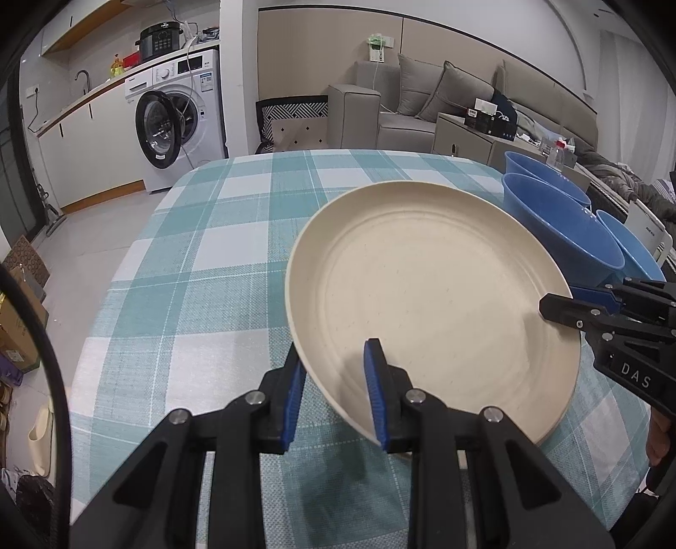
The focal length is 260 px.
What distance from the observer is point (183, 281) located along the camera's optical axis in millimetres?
211

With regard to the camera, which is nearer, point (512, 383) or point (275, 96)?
point (512, 383)

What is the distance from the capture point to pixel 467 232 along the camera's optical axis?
197mm

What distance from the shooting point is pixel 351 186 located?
35.4 centimetres

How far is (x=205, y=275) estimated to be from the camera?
0.217 m

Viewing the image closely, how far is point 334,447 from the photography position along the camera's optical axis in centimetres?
12.5

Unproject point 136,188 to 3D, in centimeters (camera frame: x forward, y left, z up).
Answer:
(137.9, 144.9, 66.9)

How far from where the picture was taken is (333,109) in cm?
134.6

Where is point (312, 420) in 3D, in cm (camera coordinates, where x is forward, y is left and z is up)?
(13.6, 1.3, -8.2)

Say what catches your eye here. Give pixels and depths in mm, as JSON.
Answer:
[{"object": "cream plate", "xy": [435, 292], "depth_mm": 163}, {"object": "tablecloth", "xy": [203, 254], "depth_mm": 239}]

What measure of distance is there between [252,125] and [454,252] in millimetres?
1669

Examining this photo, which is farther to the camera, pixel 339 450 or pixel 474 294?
pixel 474 294

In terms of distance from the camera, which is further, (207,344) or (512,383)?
(207,344)

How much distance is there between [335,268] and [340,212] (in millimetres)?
40

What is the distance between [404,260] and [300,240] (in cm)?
7.5

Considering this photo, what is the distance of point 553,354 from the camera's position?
4.94 inches

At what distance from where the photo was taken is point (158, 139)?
3.527ft

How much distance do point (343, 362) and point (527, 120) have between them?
73.93 inches
